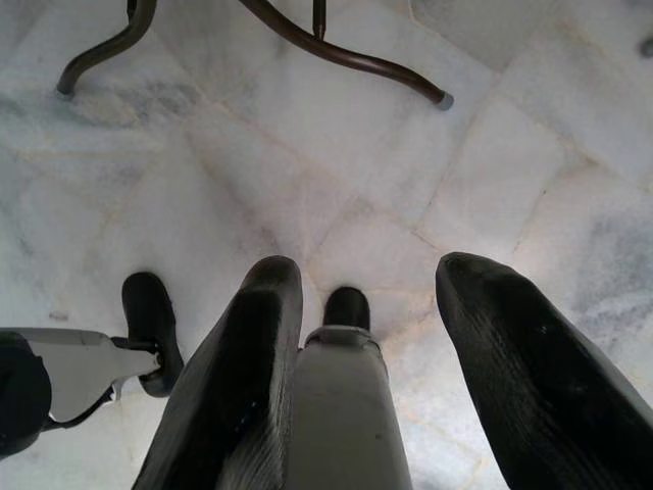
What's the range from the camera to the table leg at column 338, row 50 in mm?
Estimated at 545 millimeters.
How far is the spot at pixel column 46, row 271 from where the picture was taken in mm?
Looks like 676 millimeters.
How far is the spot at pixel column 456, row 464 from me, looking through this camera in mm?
About 622 millimeters from the camera.
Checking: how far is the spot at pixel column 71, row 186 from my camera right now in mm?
Maybe 684 millimeters.
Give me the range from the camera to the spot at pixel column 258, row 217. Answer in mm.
666 millimeters or so.
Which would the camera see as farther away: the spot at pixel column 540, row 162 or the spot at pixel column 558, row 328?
The farther one is the spot at pixel column 540, row 162.
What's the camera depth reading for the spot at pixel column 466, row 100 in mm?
668 millimeters, roughly.
